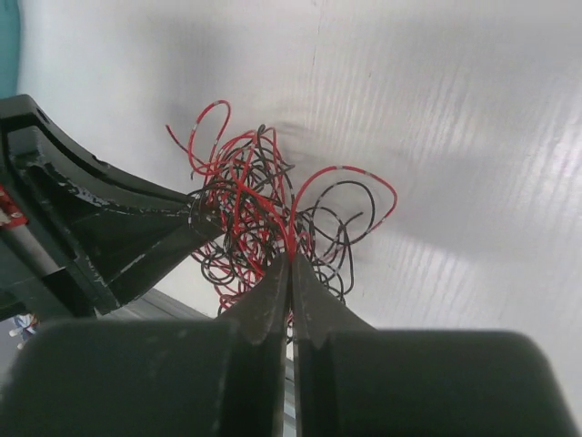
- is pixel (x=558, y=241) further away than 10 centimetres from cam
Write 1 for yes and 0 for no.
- 1
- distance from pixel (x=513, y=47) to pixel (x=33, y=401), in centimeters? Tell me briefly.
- 18.6 centimetres or so.
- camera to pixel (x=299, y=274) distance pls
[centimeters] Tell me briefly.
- About 11.6 centimetres from the camera.
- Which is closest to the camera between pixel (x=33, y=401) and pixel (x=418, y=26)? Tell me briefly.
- Closer: pixel (x=33, y=401)
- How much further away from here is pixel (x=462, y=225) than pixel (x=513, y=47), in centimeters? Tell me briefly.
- Close to 2.6 centimetres.
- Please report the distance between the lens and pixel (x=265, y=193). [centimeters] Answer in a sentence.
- The depth is 21.8 centimetres.
